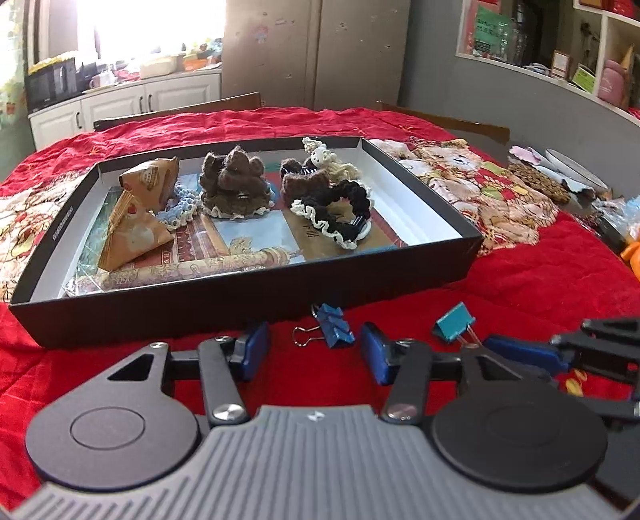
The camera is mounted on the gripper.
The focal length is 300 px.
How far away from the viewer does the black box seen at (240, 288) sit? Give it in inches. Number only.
5.8
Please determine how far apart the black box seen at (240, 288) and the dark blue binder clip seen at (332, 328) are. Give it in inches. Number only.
2.2
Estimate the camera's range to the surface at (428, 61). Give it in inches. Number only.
46.7
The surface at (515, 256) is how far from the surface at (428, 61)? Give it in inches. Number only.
55.1
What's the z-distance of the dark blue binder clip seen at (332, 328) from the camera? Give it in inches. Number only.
6.4
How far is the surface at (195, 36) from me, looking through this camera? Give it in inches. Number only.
56.0
